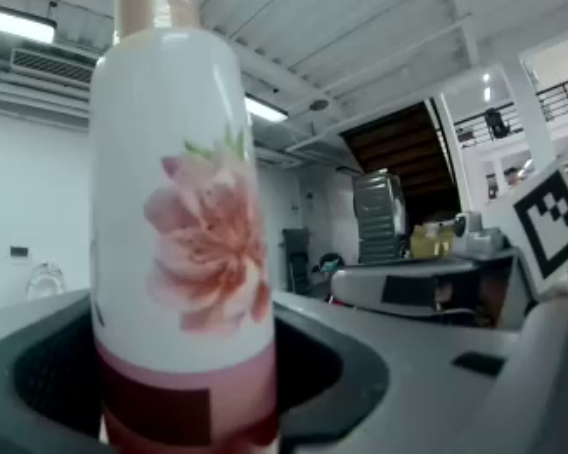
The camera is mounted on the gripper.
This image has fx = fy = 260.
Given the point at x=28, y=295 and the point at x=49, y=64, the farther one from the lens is the point at x=28, y=295.
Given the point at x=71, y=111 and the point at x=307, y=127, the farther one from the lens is the point at x=307, y=127.
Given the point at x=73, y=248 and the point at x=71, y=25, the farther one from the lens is the point at x=73, y=248.
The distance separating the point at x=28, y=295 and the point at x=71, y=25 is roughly 2.53m.
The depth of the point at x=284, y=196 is 5.17m.
